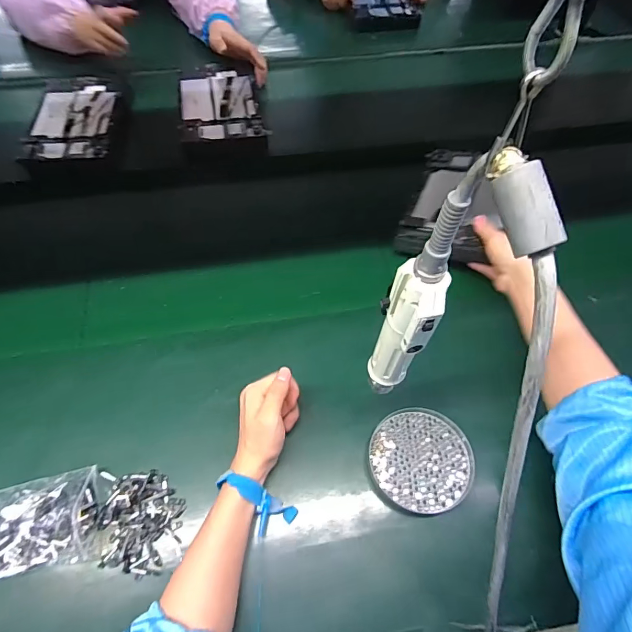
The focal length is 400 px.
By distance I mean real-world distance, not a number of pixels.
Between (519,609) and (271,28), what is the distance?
134.3 cm

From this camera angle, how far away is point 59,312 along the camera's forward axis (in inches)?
21.25

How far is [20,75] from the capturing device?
3.746 feet

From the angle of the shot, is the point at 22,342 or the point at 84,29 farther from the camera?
the point at 84,29

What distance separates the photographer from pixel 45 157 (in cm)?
69.4

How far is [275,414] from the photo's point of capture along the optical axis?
15.64 inches

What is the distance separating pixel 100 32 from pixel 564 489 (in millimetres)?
1028

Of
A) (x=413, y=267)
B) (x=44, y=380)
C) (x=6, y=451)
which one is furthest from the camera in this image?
(x=44, y=380)

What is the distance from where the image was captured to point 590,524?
0.33 metres

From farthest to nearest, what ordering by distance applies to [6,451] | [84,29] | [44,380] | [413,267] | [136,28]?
[136,28] → [84,29] → [44,380] → [6,451] → [413,267]

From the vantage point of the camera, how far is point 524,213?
167mm

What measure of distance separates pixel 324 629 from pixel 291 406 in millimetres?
216

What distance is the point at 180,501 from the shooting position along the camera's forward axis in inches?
16.65

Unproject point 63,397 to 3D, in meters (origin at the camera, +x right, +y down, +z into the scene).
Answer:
(-0.321, 0.106, 0.491)

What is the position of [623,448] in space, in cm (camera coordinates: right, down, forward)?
(26.8, 11.8, 34.9)

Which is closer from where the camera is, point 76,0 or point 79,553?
point 79,553

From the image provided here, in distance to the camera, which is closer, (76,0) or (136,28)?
(76,0)

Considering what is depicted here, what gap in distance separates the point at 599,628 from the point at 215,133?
31.83 inches

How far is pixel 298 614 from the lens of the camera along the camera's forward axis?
1.208 ft

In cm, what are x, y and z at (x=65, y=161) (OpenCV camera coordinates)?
(-42.5, -25.7, 68.4)

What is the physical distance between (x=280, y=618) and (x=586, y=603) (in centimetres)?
26.2

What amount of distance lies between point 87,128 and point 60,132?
0.05 meters

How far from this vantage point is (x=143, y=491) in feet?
1.37
